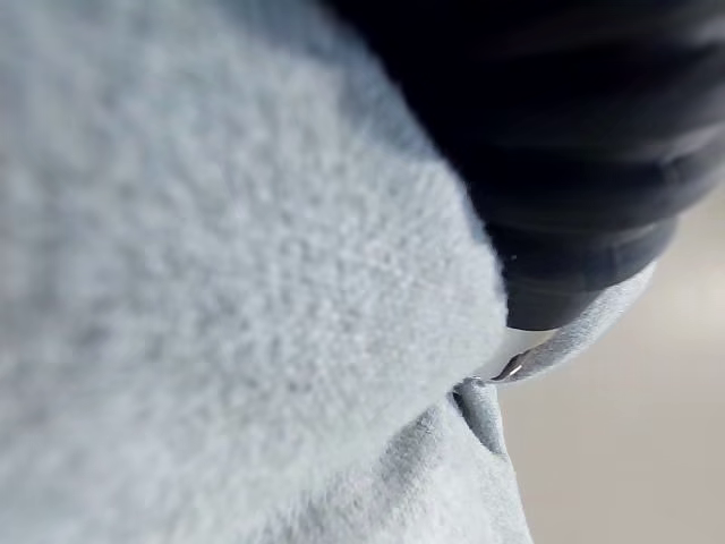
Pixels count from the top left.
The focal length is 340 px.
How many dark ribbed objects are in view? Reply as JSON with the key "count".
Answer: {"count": 1}
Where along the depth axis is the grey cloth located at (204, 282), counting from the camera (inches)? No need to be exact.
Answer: 2 inches
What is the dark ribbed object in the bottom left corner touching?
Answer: The dark ribbed object is at the upper right, not the bottom left, and it is up against the fabric.
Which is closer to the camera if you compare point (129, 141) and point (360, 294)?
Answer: point (129, 141)
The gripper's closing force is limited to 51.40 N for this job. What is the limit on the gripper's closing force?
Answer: 51.40 N
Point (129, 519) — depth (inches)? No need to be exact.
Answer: 2 inches
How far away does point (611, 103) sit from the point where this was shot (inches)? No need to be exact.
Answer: 2 inches
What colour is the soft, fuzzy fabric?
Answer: Light grey
